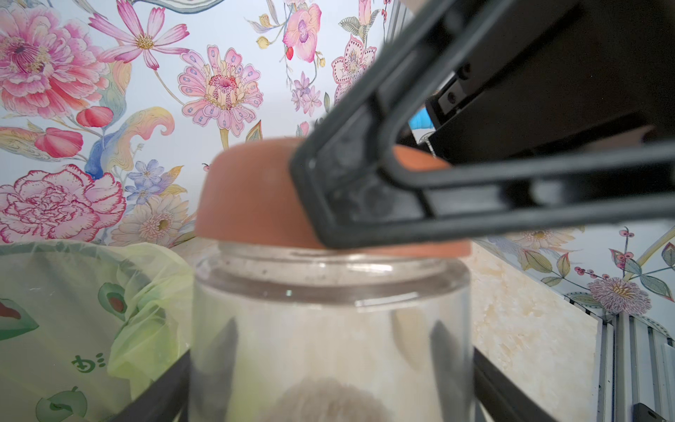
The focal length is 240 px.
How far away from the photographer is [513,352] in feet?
1.410

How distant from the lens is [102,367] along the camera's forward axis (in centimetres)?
21.3

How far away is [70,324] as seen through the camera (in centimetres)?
19.6

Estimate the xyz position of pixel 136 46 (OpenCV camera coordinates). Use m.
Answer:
(-0.273, -0.206, 0.326)

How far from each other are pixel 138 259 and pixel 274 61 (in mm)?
431

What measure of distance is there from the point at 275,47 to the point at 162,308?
47.2cm

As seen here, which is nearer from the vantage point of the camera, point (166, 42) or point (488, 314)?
point (166, 42)

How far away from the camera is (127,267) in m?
0.168

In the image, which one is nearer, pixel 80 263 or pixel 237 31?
pixel 80 263

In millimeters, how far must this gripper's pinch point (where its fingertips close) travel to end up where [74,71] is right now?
439

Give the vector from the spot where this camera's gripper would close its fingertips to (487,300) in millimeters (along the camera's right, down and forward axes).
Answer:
(327, 139, 410)

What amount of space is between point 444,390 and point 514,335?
1.754ft

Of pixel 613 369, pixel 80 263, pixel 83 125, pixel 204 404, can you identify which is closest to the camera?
pixel 204 404

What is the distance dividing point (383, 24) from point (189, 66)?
504mm

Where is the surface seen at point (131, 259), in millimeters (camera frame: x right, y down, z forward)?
(-147, 37, 171)

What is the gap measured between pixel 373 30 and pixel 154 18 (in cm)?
48.9

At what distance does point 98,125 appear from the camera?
1.109 feet

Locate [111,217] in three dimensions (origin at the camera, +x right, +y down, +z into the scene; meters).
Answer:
(-0.381, 0.019, 0.403)

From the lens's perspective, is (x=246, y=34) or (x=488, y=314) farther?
(x=488, y=314)

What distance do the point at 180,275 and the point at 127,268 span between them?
1.98 inches

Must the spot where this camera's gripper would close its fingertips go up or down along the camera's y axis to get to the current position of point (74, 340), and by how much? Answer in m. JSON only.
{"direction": "down", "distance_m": 0.057}

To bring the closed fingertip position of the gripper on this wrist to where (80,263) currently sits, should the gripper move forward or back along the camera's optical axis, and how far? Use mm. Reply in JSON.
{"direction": "forward", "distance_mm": 85}

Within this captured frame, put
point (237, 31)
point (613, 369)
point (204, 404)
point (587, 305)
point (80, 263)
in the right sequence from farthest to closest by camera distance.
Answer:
point (587, 305)
point (613, 369)
point (237, 31)
point (80, 263)
point (204, 404)

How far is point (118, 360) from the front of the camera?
0.124m

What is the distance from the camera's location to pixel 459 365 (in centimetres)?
6.9

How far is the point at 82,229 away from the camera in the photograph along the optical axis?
383 millimetres

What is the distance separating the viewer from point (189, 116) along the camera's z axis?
413 millimetres
